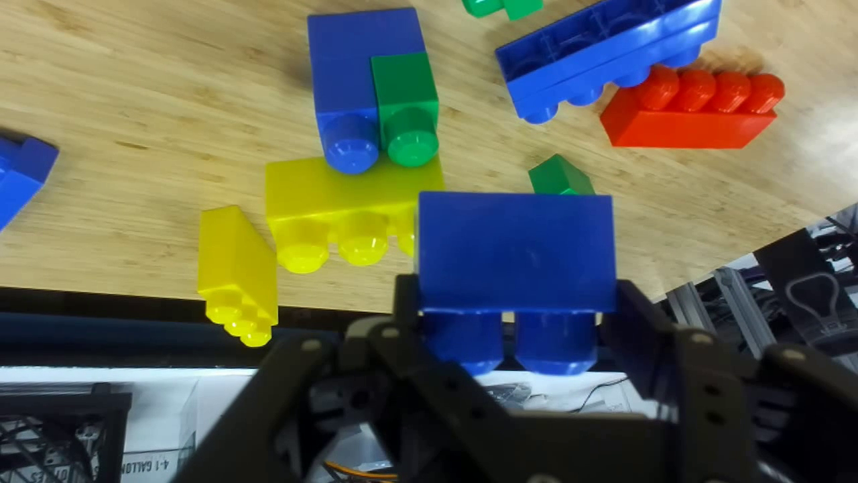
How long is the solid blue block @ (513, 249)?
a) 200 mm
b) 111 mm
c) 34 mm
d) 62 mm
d
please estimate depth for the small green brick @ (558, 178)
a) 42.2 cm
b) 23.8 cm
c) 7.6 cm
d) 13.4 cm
a
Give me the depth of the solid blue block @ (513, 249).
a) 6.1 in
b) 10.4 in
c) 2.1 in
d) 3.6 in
a
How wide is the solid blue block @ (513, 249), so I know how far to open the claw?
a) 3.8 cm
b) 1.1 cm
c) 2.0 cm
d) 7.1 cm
a
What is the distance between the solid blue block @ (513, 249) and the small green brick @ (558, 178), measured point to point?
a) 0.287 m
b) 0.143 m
a
